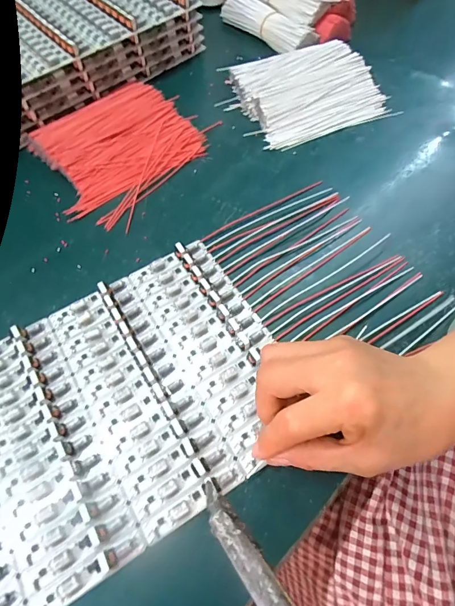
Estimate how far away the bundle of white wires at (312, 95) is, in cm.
42.5
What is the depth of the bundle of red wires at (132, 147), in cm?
39.2
